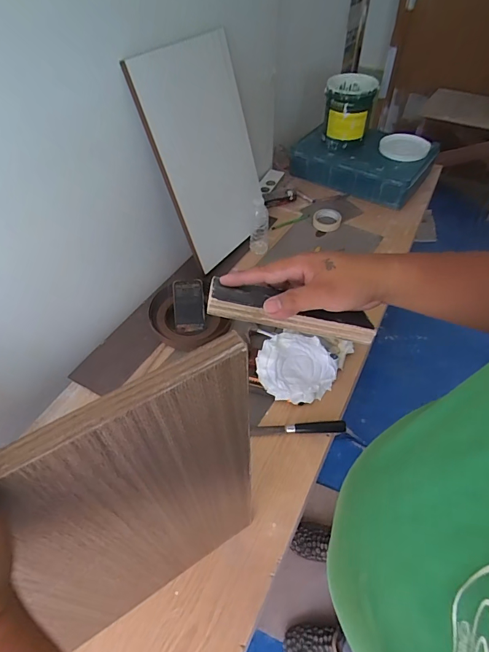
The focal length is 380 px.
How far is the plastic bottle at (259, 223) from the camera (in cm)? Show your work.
Edge pixels: (260, 197), (259, 255)
Actual size across the line of sight ≈ 18.4 cm
Apparent size = √((260 - 259)² + (255 - 197)²) = 58 px
Distance = focal length · actual size / apparent size = 380 · 18.4 / 58 = 120.6 cm
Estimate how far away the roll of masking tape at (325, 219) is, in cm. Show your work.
Edge pixels: (312, 220), (341, 220)
Actual size across the line of sight ≈ 10.4 cm
Apparent size = 341 - 312 = 29 px
Distance = focal length · actual size / apparent size = 380 · 10.4 / 29 = 136.3 cm
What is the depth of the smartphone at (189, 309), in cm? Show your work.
Edge pixels: (186, 281), (190, 333)
Actual size across the line of sight ≈ 14.3 cm
Apparent size = √((190 - 186)² + (333 - 281)²) = 52 px
Distance = focal length · actual size / apparent size = 380 · 14.3 / 52 = 104.5 cm
